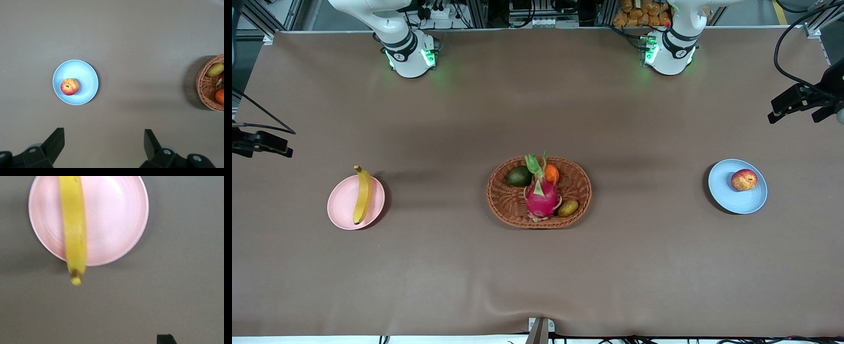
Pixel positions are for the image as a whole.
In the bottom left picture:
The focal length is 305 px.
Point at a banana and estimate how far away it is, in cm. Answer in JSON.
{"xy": [73, 222], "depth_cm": 47.7}
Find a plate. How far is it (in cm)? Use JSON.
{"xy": [112, 205], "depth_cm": 51.1}
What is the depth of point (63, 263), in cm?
54.3
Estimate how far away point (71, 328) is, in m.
0.57
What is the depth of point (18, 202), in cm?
52.3
